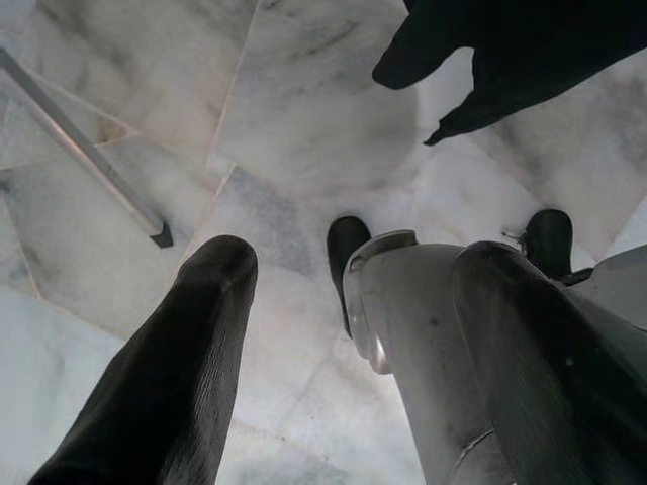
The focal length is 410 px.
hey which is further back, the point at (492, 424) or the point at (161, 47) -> point at (161, 47)
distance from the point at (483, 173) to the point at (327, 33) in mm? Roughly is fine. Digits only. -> 306
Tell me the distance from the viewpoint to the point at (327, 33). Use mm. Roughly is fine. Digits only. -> 582
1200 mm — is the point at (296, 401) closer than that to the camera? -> Yep.
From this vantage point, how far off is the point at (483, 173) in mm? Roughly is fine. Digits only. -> 601
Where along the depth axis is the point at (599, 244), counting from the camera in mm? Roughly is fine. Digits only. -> 613
